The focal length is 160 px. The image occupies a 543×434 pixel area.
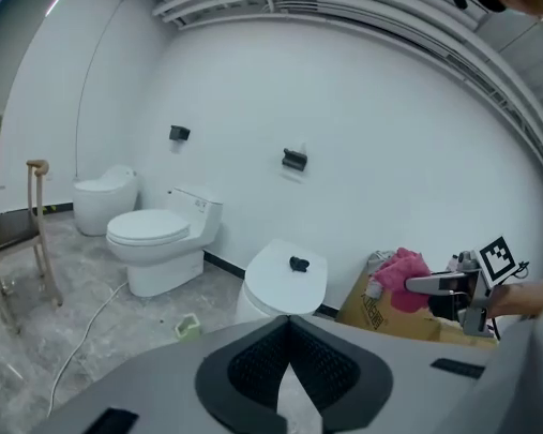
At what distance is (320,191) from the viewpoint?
1129 millimetres

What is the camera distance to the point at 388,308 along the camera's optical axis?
0.578 metres

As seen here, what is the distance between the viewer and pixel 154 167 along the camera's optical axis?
1545mm

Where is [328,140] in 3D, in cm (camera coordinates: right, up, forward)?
(39.5, 55.8, 108.3)

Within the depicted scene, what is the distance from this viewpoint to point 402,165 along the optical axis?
3.095ft

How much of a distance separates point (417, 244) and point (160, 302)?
6.001 ft

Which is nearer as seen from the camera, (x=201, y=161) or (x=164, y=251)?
(x=164, y=251)

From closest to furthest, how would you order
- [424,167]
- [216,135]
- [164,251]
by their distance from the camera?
[164,251]
[424,167]
[216,135]

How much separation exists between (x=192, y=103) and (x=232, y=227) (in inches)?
50.16

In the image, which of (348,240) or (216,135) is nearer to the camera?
(348,240)

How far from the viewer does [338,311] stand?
114.5 centimetres

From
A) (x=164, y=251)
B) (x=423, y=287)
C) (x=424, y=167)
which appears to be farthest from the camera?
(x=424, y=167)

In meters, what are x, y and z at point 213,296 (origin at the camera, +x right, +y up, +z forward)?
(-0.418, -0.546, 1.030)

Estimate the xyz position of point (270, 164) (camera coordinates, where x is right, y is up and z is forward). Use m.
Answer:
(-0.012, 0.399, 1.214)

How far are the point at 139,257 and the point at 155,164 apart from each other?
1.281m

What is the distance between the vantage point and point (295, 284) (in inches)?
25.48

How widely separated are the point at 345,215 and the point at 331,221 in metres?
0.109

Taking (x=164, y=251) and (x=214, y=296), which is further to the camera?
(x=214, y=296)

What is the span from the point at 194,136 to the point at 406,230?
1939mm

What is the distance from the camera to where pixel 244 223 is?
4.297 feet

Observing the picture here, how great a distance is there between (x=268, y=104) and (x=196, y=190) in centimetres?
85.6

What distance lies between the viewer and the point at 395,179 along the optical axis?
0.966 metres

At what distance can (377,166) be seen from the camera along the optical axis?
3.277 ft
